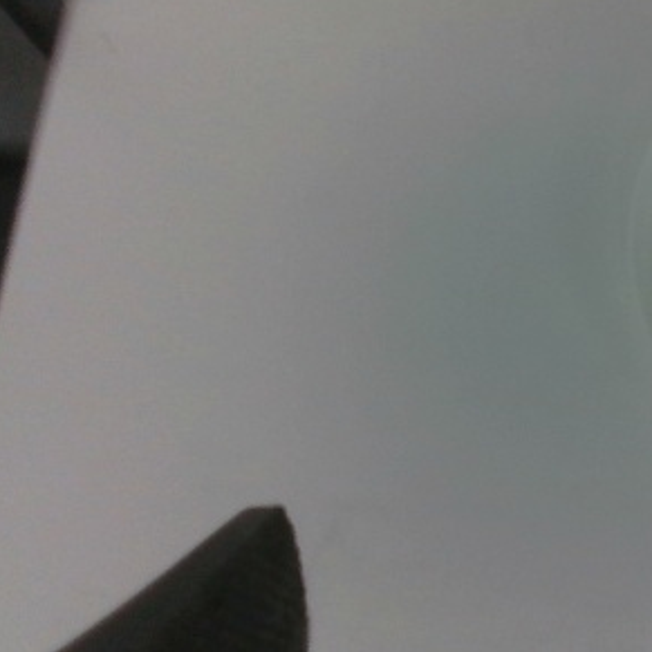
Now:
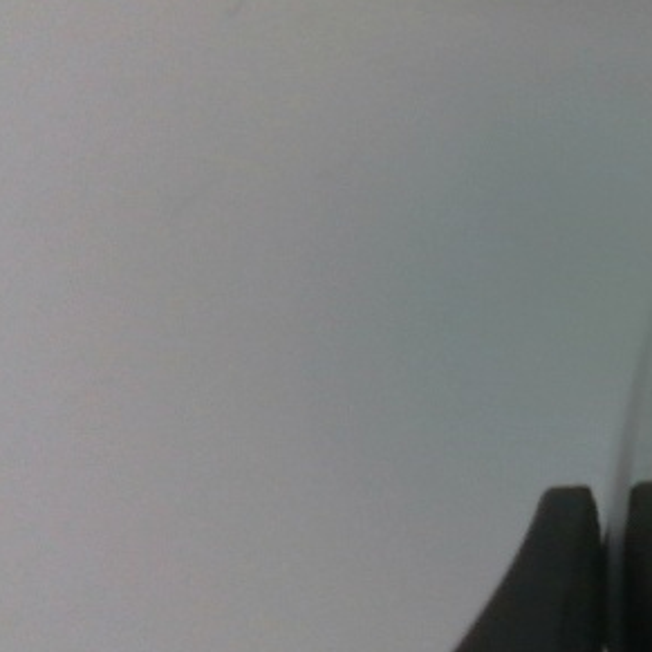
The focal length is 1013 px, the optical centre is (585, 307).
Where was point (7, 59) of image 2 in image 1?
[413, 53]
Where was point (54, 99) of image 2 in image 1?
[437, 73]
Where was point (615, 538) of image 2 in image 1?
on the gripper
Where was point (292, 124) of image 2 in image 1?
[562, 83]
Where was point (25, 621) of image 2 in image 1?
[420, 344]
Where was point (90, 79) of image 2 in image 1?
[455, 62]
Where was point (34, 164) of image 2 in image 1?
[426, 106]
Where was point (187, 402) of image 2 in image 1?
[505, 230]
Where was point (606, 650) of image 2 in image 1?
on the gripper
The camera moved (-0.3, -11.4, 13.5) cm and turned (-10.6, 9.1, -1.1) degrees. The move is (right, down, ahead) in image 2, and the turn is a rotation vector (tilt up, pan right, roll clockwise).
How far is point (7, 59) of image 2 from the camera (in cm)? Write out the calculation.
Match in image 1: (413, 53)
Lens distortion: small
Without the rotation = (413, 53) rotated by (10.6, -9.1, 1.1) degrees = (230, -180)
Parallax in y = -180 − 59 = -239 px
Pixels from centre = -180 − 307 = -487 px
Depth = (focal length × move down − pixels from centre × move ahead) / parallax = (1013 × (-11.4) − (-487) × 13.5) / (-239) = (-11548.2 − (-6574.5)) / (-239) = -4973.7 / (-239) = 20.8 cm
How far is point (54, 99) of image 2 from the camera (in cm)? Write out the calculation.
Match in image 1: (437, 73)
Lens distortion: small
Without the rotation = (437, 73) rotated by (10.6, -9.1, 1.1) degrees = (258, -154)
Parallax in y = -154 − 99 = -253 px
Pixels from centre = -154 − 307 = -461 px
Depth = (focal length × move down − pixels from centre × move ahead) / parallax = (1013 × (-11.4) − (-461) × 13.5) / (-253) = (-11548.2 − (-6223.5)) / (-253) = -5324.7 / (-253) = 21.0 cm
